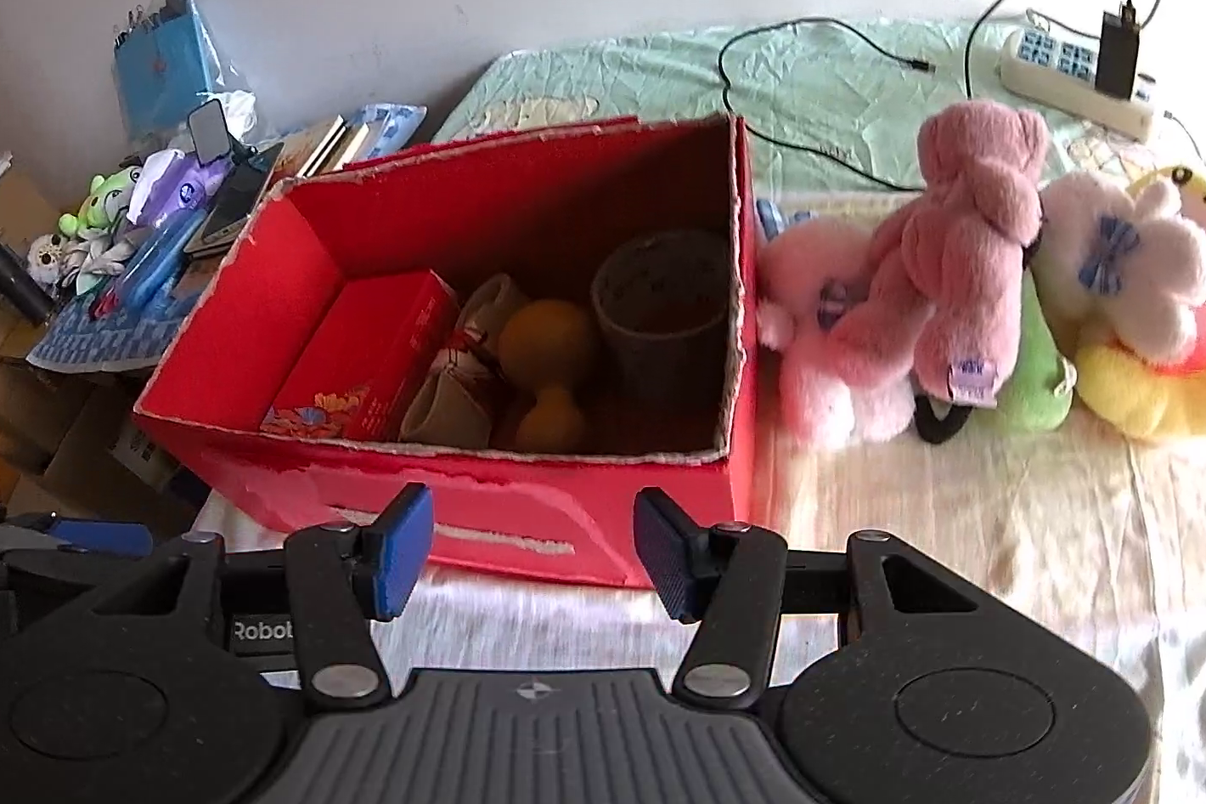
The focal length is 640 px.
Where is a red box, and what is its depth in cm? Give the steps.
Location: (545, 203)
Edges: (441, 147), (449, 564)
Span in the image = sqrt((449 - 441)**2 + (564 - 147)**2) = 417 px
Physical span ~ 19.9 cm
Distance from the camera = focal length * physical span / span in the image = 640 * 19.9 / 417 = 30.5 cm
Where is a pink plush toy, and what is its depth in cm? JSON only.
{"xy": [814, 268], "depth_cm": 25.6}
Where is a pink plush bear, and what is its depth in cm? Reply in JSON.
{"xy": [942, 310], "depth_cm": 18.4}
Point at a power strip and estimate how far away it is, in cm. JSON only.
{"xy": [1041, 69], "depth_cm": 33.2}
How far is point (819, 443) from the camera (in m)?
0.26
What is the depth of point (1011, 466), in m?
0.22
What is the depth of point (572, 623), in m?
0.25
